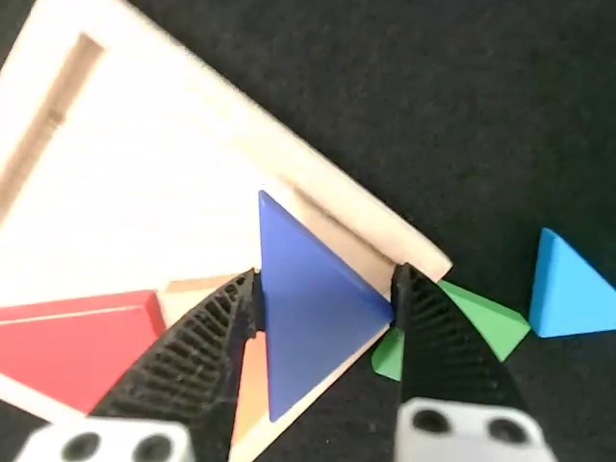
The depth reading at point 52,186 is 5 inches.
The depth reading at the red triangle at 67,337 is 5 inches.
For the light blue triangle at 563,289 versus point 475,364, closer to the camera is point 475,364.
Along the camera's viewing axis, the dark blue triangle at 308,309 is 5 inches out.
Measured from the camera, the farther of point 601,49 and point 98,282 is point 98,282.
